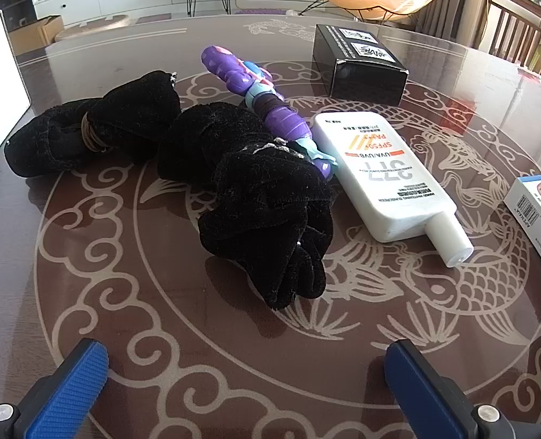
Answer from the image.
[request] Estimate the camera's range to the round brown table at pixel (x=199, y=412).
[A] 10 inches
[B] 6 inches
[C] 4 inches
[reply] C
[request] How distant is the white sunscreen bottle at pixel (x=386, y=177) from the black box at pixel (x=360, y=62)?
[A] 3 inches
[B] 4 inches
[reply] B
[request] Which has the lower depth value, the purple toy at pixel (x=253, y=92) or the black box at pixel (x=360, y=62)?
[A] the black box
[B] the purple toy
[reply] B
[request] From the camera, how far is the white sunscreen bottle at pixel (x=386, y=177)?
[A] 9 inches
[B] 6 inches
[reply] B
[request] In this picture, how far from the camera is the surface at (x=124, y=248)?
[A] 5 inches
[B] 2 inches
[reply] A
[request] Let me know the depth of the surface at (x=136, y=39).
[A] 9 inches
[B] 13 inches
[reply] B
